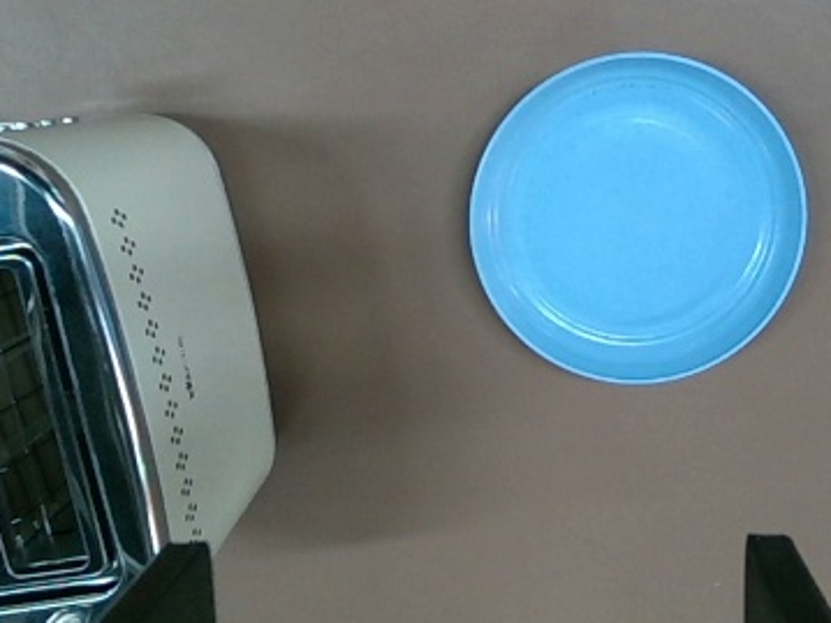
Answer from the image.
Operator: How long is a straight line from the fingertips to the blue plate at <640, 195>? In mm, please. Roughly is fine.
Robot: 393
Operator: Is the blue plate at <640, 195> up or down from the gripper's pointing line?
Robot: up
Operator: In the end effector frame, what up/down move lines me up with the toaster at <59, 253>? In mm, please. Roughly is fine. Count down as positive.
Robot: -29
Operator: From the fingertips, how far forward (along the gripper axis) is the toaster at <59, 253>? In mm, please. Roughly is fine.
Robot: 209
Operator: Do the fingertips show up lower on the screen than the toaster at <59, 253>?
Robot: yes
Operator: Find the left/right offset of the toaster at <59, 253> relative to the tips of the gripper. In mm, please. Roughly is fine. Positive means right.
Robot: -191
